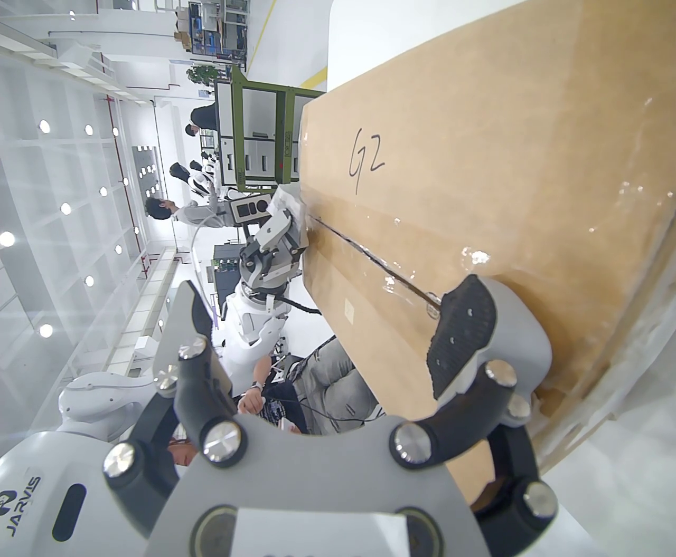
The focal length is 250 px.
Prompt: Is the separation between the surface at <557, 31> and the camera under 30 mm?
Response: no

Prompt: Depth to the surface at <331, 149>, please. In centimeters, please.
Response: 22.4

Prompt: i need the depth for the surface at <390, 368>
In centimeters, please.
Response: 18.7

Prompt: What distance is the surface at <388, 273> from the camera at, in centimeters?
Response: 16.5

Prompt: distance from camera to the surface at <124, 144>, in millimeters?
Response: 5393

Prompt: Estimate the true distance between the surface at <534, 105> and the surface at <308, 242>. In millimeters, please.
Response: 262

